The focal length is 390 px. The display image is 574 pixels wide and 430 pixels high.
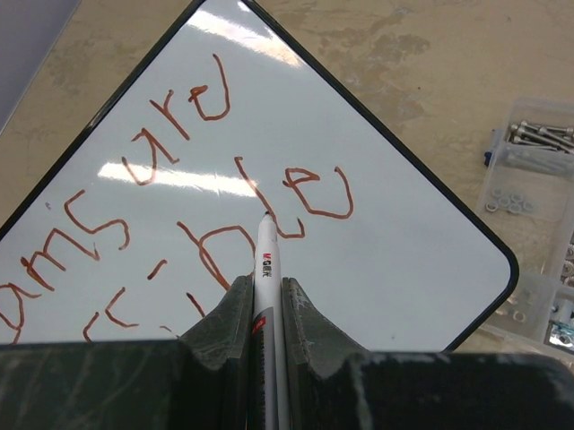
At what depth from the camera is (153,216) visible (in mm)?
267

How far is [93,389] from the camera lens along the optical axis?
31mm

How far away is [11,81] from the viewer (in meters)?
0.657

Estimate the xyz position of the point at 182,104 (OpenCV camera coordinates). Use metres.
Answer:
(-0.070, -0.074, 0.259)

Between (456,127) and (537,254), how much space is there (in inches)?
5.49

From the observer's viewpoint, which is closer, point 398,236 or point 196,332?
point 196,332

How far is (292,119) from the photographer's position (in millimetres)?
262

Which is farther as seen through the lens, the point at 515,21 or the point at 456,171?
the point at 515,21

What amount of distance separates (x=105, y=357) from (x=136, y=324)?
0.266m

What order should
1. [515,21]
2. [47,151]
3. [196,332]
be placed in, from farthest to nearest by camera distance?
1. [47,151]
2. [515,21]
3. [196,332]

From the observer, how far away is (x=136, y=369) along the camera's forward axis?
33 mm

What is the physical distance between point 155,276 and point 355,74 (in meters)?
0.314

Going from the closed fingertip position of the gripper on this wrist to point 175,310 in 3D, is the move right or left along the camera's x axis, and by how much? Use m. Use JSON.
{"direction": "left", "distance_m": 0.073}

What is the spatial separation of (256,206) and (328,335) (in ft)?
0.606

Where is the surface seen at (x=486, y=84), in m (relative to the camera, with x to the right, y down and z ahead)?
(0.198, -0.130, 0.393)

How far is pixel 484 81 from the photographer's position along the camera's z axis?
0.394 metres

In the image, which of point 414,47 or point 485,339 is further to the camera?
point 414,47

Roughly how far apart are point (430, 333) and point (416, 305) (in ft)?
0.078

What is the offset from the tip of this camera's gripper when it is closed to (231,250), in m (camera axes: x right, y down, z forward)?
(-0.032, -0.004, 0.122)

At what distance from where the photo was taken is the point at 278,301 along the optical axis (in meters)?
0.122

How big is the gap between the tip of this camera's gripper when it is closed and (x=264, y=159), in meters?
0.134

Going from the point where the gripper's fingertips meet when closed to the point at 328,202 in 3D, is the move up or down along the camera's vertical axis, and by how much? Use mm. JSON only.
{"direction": "up", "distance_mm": 37}

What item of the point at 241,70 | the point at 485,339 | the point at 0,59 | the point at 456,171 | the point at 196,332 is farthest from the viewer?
the point at 0,59

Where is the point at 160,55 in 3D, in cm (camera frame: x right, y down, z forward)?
(-8.4, -10.6, 25.6)

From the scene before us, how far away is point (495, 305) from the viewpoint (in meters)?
0.279

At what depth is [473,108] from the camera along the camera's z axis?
388 millimetres

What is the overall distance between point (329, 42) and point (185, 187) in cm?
30.2
